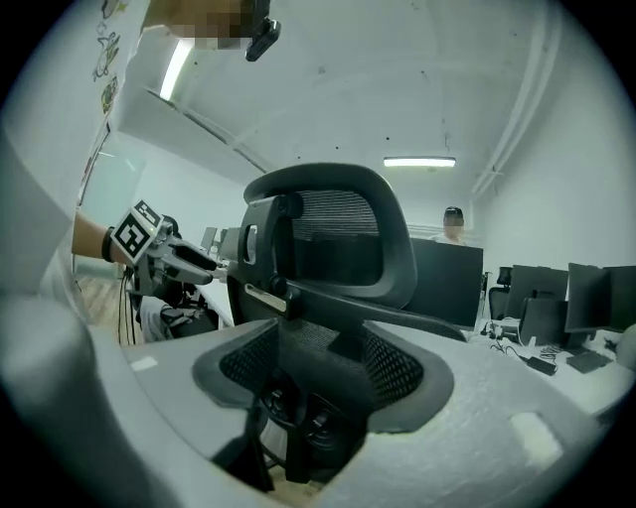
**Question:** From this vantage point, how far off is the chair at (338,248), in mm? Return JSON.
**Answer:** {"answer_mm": 194}

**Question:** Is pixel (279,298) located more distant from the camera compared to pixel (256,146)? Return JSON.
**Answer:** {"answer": false}

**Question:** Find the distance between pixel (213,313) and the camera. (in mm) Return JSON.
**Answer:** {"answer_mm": 983}

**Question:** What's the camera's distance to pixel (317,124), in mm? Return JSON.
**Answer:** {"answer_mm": 2078}

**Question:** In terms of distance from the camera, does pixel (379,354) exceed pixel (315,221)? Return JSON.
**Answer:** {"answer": false}

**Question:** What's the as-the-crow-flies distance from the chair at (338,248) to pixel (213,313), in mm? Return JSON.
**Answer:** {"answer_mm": 1267}

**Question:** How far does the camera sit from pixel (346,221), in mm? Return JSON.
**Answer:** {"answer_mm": 183}

